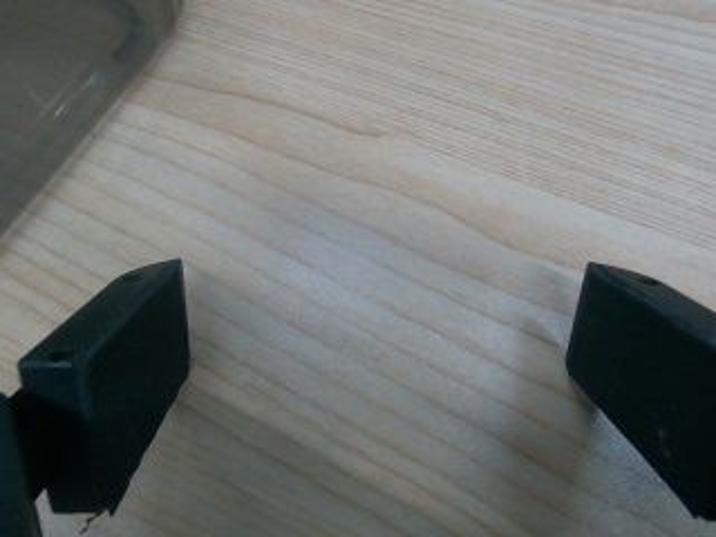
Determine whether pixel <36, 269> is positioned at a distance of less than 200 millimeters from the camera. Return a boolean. True
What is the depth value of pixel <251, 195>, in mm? 120 millimeters
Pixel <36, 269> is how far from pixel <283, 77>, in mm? 83 millimeters
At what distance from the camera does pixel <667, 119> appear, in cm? 13.8 centimeters
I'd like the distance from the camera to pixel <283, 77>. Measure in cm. 13.9 centimeters
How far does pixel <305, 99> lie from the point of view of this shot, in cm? 13.6 centimeters
